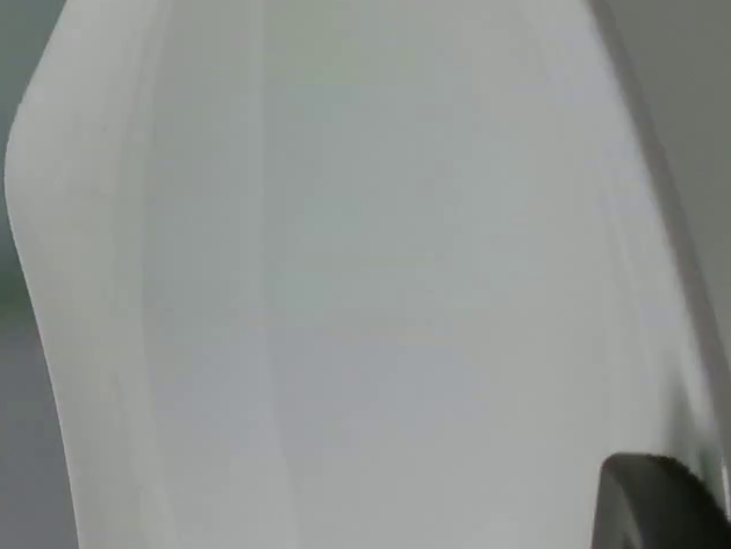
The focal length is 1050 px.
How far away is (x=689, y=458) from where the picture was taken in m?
0.11

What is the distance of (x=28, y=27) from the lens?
1.192ft

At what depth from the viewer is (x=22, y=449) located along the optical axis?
40.8 centimetres

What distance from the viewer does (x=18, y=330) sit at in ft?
1.48

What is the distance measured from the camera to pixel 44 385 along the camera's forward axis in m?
0.44

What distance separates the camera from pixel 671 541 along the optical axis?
0.319 ft

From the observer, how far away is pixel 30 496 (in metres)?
0.40
